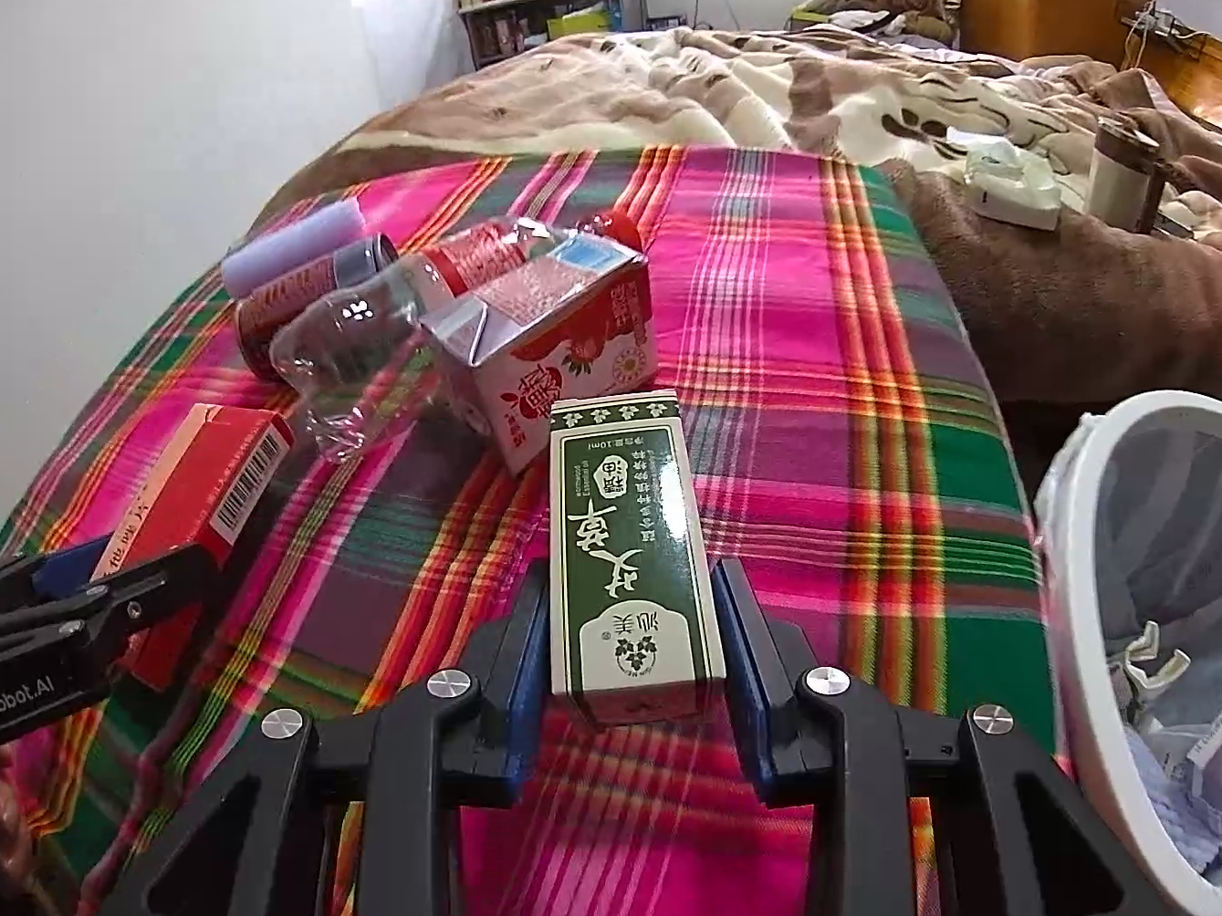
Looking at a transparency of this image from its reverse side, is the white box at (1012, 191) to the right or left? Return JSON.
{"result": "left"}
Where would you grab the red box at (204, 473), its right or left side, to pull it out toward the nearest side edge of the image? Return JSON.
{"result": "left"}
